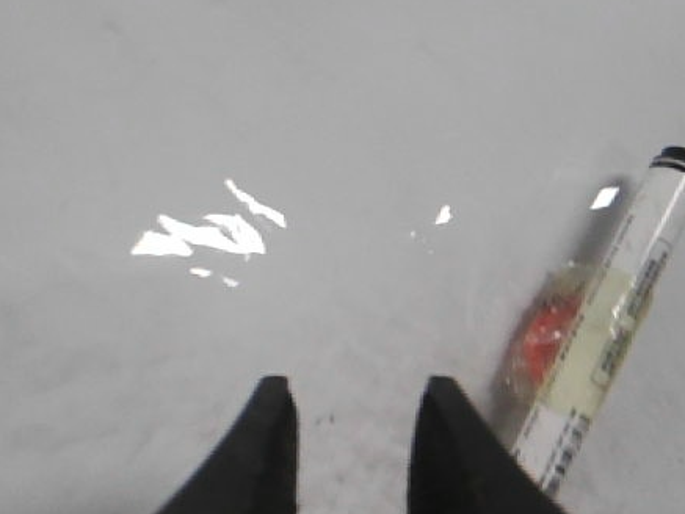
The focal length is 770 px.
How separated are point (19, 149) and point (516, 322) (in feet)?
0.450

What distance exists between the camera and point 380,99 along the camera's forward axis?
0.191m

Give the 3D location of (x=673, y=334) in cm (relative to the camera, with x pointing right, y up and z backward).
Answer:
(10.7, -2.5, -25.1)

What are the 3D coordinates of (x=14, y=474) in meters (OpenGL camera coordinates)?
(-0.067, -0.044, -0.164)

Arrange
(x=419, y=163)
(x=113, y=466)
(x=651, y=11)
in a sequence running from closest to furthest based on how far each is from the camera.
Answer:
(x=113, y=466)
(x=419, y=163)
(x=651, y=11)

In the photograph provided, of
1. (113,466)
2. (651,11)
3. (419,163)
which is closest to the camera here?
(113,466)

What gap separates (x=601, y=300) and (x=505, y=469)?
0.129 m

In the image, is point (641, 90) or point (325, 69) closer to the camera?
point (325, 69)

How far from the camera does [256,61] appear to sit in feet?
0.573

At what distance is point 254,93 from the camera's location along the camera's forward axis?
17.6 centimetres

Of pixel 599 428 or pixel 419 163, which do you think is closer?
pixel 419 163

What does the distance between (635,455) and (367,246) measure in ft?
0.399

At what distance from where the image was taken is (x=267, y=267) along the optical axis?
18.3 cm

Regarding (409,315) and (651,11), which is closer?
(409,315)

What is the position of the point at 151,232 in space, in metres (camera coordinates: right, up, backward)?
(-0.042, 0.005, -0.170)

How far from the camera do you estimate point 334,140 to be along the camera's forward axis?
0.186 metres

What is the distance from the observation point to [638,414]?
0.248 m

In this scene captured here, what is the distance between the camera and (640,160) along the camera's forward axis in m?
0.235

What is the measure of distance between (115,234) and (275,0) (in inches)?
2.50

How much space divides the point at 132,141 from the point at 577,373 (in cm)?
12.6

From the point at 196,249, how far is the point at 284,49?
5.0 cm

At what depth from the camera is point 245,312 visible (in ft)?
0.598

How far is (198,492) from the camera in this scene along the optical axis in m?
0.084
